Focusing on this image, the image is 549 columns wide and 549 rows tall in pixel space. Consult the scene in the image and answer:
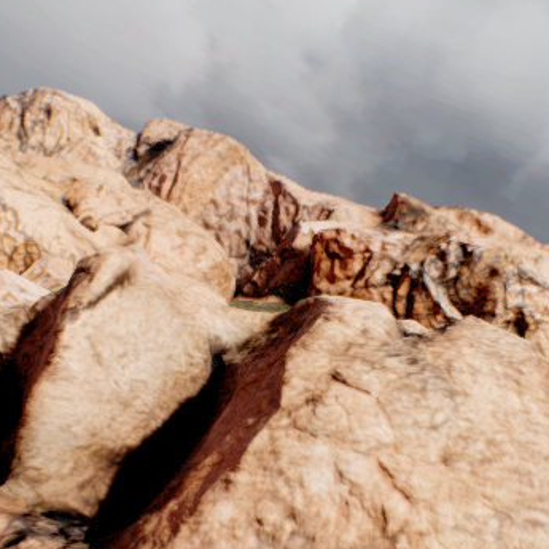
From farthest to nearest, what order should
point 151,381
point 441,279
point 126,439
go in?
point 441,279 → point 151,381 → point 126,439

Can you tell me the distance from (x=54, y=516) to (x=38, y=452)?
60cm

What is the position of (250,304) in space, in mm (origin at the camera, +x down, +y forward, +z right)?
(4431, 67020, -2958)

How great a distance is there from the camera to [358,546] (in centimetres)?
256

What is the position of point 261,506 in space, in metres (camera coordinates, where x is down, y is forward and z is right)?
(1.36, 2.78, -0.07)

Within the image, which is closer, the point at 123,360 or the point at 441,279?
the point at 123,360

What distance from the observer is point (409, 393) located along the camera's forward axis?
128 inches

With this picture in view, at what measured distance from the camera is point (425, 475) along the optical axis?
282cm

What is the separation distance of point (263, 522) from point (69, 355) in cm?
293

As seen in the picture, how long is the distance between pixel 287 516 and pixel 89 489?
2.72 meters

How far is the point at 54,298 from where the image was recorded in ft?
22.3

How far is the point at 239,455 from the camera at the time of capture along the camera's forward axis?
315cm

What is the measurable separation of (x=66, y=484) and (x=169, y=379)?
4.80 ft

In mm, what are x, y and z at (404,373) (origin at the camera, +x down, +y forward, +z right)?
(699, 3427, 912)

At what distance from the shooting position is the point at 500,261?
2204 inches

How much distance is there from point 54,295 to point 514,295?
55.9 m

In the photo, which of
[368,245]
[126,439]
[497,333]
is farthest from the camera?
[368,245]

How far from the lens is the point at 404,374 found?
11.2ft

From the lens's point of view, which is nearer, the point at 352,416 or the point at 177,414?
the point at 352,416

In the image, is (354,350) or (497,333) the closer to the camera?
(354,350)

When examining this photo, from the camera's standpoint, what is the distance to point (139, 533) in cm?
308

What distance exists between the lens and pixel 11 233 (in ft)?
143

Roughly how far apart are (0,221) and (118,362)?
43.6 metres
